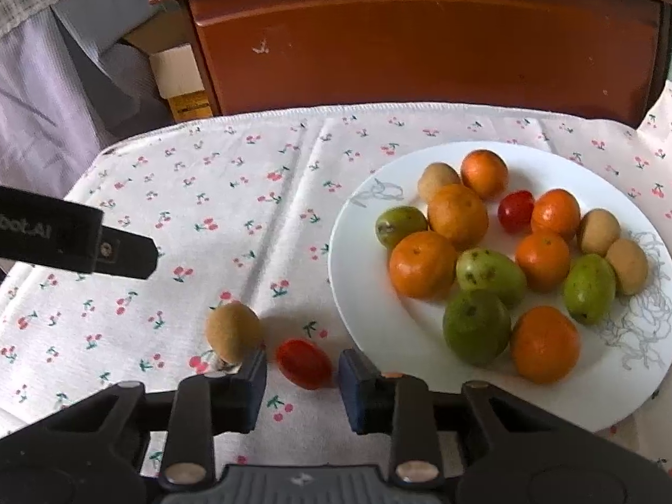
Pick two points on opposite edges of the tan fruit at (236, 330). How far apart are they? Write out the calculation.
Physical size ≈ 2.6 cm
Edge pixels: (211, 347), (257, 317)
Size in the image = √((257 − 211)² + (347 − 317)²) = 55 px
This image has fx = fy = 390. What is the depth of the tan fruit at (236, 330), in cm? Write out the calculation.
Distance from the camera = focal length × physical size ÷ size in the image = 390 × 2.6 ÷ 55 = 18.4 cm
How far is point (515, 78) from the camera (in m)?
0.274
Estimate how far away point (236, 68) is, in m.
0.332
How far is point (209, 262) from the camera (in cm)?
23.7
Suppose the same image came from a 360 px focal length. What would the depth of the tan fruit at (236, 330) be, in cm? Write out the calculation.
Distance from the camera = focal length × physical size ÷ size in the image = 360 × 2.6 ÷ 55 = 17.0 cm
